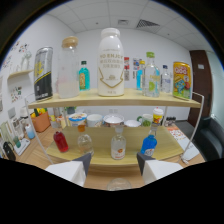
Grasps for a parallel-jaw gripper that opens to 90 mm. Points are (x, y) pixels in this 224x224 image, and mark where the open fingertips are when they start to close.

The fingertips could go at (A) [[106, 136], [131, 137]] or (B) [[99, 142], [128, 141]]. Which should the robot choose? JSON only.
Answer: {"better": "A", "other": "slips"}

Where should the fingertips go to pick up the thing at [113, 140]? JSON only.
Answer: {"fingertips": [[110, 138], [127, 138]]}

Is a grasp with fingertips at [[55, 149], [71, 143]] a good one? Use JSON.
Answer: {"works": false, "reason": "misses"}

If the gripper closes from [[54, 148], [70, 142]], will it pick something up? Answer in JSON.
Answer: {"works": false, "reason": "slips"}

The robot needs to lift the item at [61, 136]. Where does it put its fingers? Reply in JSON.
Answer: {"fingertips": [[50, 141], [71, 140]]}

